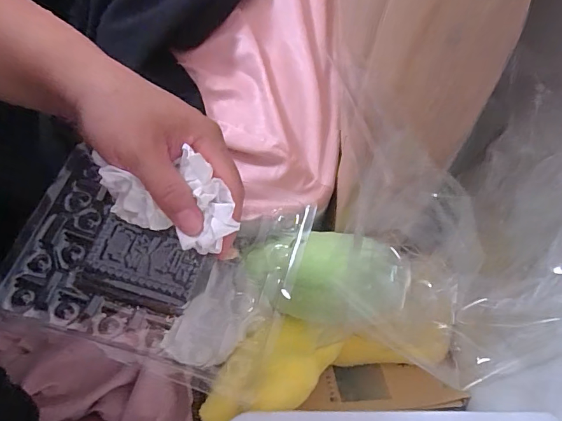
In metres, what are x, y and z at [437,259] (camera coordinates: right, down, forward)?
(0.134, 0.042, 0.360)

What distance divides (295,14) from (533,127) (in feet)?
1.03

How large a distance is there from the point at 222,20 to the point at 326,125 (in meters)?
0.16

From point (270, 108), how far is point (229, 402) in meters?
0.29

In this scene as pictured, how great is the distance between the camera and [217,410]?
40.1 cm

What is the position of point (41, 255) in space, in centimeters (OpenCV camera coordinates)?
(-15.4, 3.0, 28.6)

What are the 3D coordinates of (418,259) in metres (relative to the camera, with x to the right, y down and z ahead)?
(0.121, 0.043, 0.369)

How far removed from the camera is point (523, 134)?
30.9cm

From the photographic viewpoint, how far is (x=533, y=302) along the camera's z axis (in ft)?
1.01

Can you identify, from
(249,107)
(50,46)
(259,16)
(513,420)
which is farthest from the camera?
(259,16)

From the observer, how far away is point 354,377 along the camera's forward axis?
52.6 cm

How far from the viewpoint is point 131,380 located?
42.6 centimetres

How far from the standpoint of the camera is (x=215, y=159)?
26.9cm

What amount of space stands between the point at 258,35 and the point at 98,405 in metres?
0.42

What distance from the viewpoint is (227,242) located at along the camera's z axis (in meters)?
0.26

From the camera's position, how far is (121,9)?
46.0cm

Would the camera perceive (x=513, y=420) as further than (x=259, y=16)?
No

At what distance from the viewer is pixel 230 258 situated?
0.28 meters

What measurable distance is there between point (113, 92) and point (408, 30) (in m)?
0.17

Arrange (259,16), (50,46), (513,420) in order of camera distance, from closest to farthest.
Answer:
(50,46) < (513,420) < (259,16)

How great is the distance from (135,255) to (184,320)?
52mm

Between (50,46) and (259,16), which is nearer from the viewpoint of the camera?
(50,46)

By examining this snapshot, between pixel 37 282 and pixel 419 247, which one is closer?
pixel 37 282
